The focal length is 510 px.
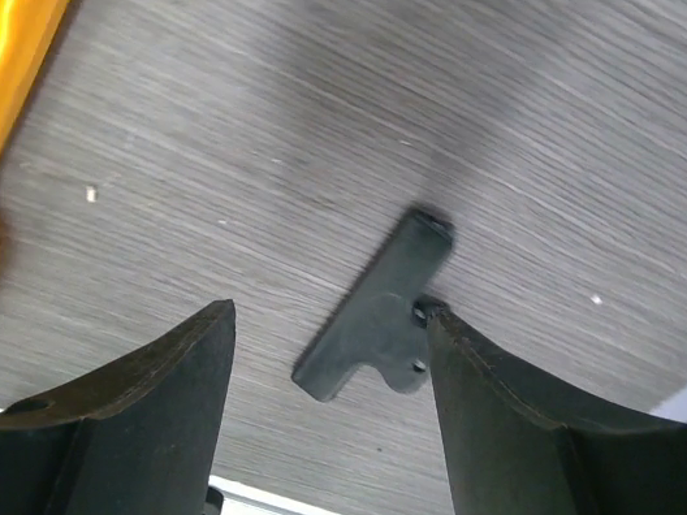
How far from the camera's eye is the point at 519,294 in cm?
20.4

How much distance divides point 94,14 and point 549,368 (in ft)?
0.724

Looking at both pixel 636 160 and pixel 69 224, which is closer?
pixel 636 160

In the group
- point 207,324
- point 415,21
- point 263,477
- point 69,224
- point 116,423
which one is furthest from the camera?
point 263,477

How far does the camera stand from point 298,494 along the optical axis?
0.966 ft

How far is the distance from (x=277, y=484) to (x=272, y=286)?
0.144 meters

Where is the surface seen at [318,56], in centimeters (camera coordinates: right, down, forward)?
(-0.8, -6.1, 15.3)

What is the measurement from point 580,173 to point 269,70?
109 mm

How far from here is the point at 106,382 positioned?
8.5 cm

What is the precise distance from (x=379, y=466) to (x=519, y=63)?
21.4cm

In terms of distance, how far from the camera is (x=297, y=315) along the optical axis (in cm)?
21.4

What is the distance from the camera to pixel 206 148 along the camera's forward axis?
0.562ft

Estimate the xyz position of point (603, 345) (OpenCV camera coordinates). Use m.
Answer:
(0.112, 0.038, 0.219)

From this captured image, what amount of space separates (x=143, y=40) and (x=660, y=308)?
21.5cm

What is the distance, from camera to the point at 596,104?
159 mm

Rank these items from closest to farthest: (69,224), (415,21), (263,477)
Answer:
1. (415,21)
2. (69,224)
3. (263,477)

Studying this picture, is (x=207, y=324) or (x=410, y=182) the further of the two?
(x=410, y=182)

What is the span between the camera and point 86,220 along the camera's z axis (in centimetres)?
19.0

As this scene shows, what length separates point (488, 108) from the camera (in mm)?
161

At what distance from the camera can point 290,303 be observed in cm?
21.0

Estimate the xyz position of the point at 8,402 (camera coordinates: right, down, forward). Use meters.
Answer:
(-0.169, 0.073, 0.254)

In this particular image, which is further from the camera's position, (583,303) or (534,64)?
(583,303)

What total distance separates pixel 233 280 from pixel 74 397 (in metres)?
0.128
